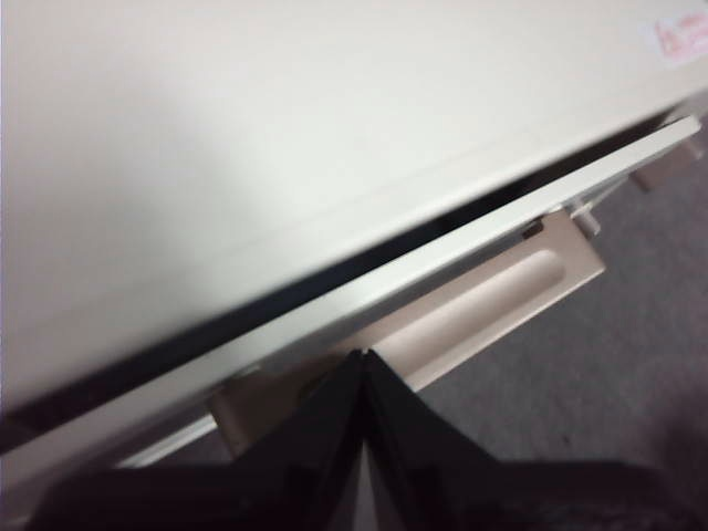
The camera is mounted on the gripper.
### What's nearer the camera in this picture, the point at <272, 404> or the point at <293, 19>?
The point at <272, 404> sits closer.

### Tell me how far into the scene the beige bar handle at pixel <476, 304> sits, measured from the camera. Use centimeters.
It's 14.8 cm away.

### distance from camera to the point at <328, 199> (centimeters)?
Roughly 13.5 cm.

